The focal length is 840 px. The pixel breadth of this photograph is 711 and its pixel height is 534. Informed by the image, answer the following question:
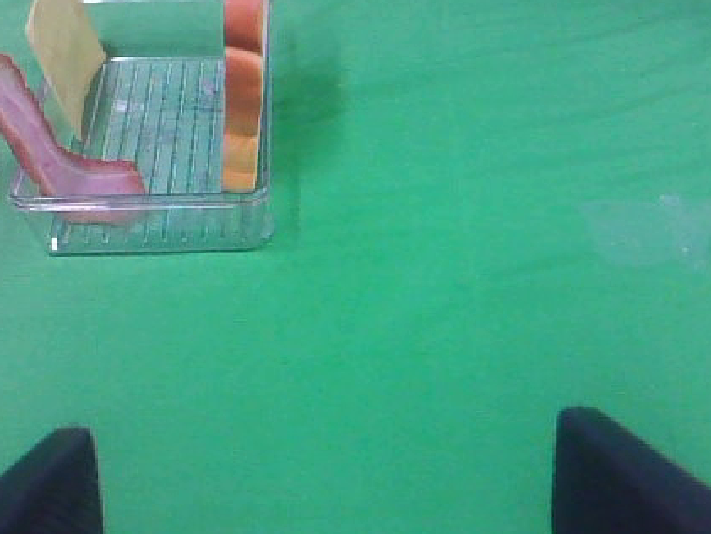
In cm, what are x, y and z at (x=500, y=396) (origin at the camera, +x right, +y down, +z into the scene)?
(6.9, 6.2, 40.9)

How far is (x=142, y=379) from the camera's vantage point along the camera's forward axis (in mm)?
407

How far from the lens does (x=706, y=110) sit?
0.550 meters

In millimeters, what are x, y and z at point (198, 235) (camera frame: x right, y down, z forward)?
(-86, -17, 456)

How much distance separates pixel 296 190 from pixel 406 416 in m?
0.160

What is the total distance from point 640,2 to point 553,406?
35.6cm

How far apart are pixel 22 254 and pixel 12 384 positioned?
0.084 m

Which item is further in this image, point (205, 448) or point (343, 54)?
point (343, 54)

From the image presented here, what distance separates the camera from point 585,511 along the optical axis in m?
0.110

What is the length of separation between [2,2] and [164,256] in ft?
0.917

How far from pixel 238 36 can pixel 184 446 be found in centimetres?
19.9

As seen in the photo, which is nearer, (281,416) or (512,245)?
(281,416)

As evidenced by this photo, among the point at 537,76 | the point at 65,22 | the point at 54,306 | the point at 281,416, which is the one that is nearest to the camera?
the point at 281,416

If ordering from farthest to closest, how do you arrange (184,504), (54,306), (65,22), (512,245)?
(65,22) > (512,245) > (54,306) > (184,504)

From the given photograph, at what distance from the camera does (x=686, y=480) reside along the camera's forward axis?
96 mm

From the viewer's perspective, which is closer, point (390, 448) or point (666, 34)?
point (390, 448)

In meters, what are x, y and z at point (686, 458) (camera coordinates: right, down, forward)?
(0.148, 0.086, 0.391)

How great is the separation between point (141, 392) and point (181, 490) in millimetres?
56

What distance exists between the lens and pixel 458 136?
0.528 metres

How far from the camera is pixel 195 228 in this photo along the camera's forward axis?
1.487ft

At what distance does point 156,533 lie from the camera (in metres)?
0.359

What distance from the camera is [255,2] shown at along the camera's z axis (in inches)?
15.85

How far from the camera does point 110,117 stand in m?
0.529
